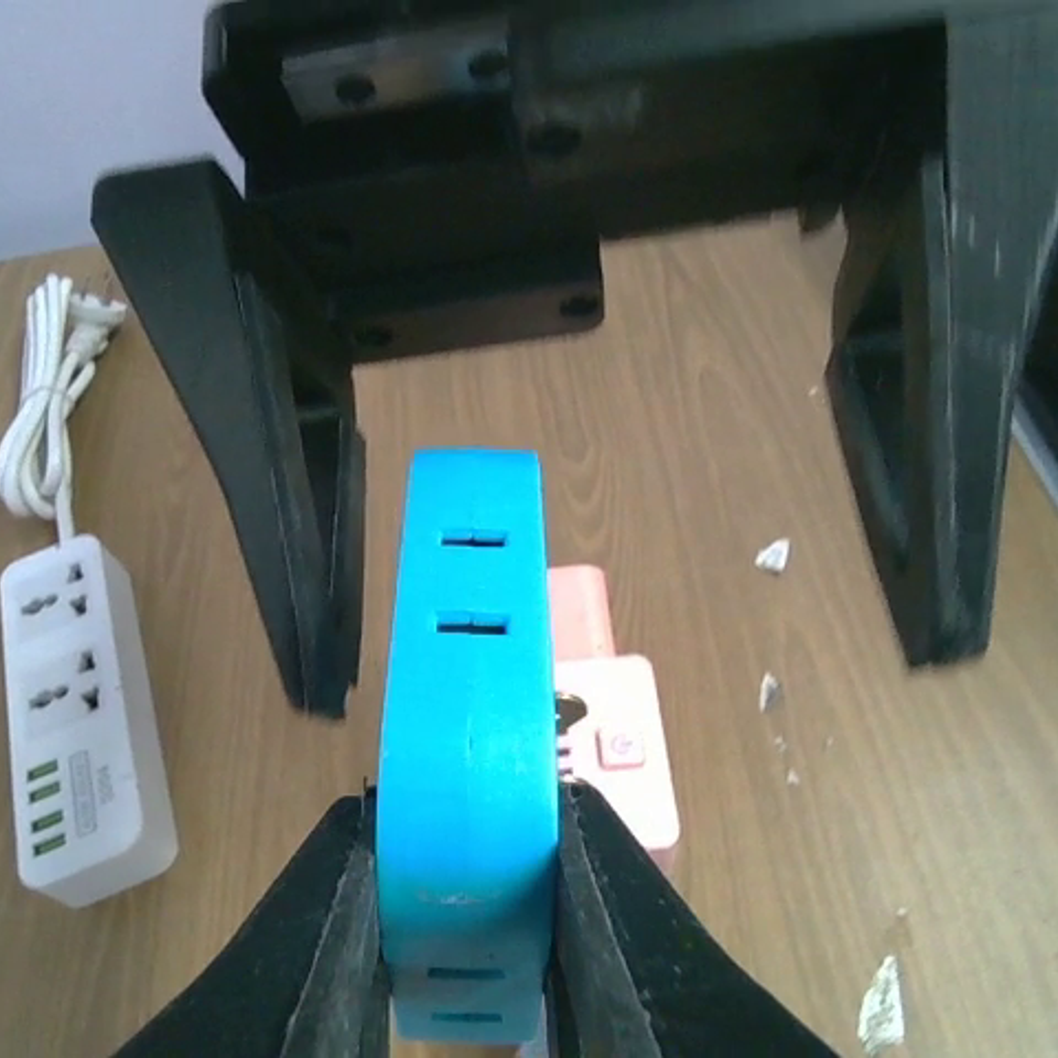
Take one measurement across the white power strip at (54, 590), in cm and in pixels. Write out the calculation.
Actual span ~ 5.5 cm
Endpoints: (0, 595), (128, 585)
Apparent span = sqrt((128 - 0)**2 + (595 - 585)**2) = 128 px
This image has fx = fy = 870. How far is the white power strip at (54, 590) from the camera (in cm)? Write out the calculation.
Depth = focal length * actual span / apparent span = 870 * 5.5 / 128 = 37.4 cm
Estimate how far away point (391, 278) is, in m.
0.16
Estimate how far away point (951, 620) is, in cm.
10.6
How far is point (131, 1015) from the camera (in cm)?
31.0
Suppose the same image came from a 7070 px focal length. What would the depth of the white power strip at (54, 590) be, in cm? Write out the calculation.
Depth = focal length * actual span / apparent span = 7070 * 5.5 / 128 = 303.8 cm
